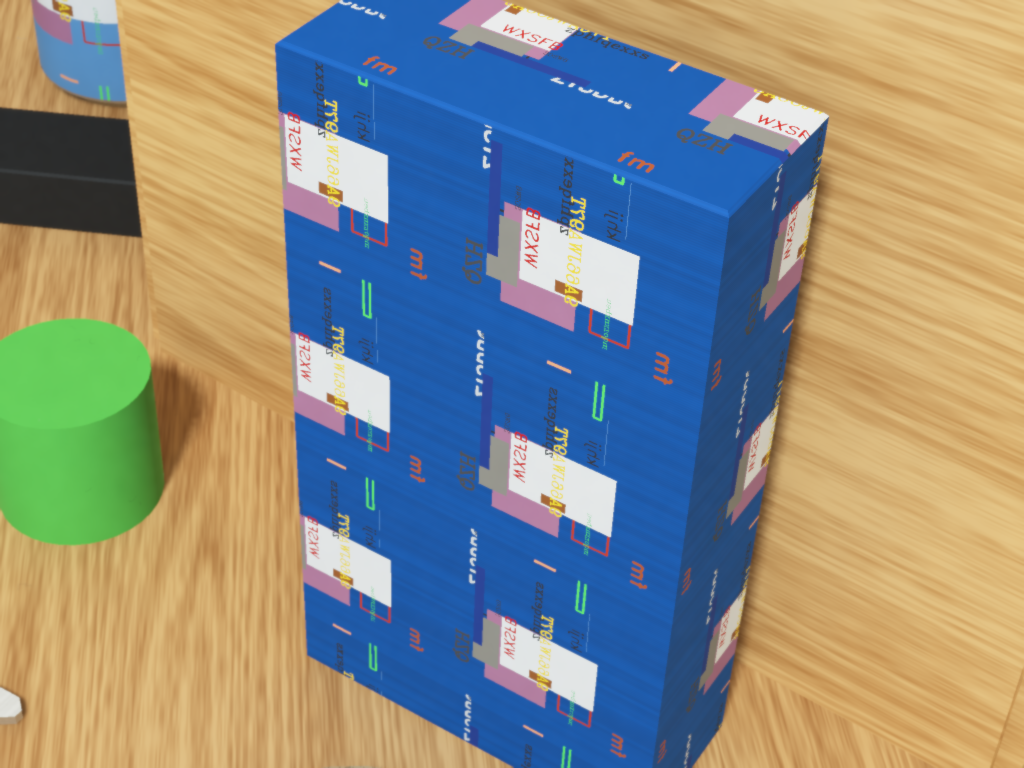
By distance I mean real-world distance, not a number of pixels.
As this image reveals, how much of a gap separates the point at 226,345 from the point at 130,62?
0.085m

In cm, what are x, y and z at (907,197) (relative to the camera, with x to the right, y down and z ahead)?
(7.5, -3.6, 34.9)

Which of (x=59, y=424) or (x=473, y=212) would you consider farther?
(x=59, y=424)

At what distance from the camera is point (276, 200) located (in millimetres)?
464

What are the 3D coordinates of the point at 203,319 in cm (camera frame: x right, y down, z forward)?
(-8.6, -1.8, 51.1)

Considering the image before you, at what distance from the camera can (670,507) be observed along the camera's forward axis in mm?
345

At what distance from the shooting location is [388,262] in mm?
351

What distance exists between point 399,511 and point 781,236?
112mm

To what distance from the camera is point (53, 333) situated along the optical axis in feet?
1.554

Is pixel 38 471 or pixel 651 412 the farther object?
pixel 38 471

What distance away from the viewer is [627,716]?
0.388 meters

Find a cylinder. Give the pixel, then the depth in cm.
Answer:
[77,432], 44.8 cm

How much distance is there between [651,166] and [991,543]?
0.127 m

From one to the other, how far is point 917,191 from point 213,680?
20.6 centimetres

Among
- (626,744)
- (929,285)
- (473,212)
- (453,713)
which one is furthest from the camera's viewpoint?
(453,713)

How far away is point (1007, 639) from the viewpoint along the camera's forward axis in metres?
0.393

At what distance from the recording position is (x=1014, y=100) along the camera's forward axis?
32.4cm

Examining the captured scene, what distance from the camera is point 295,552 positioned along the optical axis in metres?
0.473
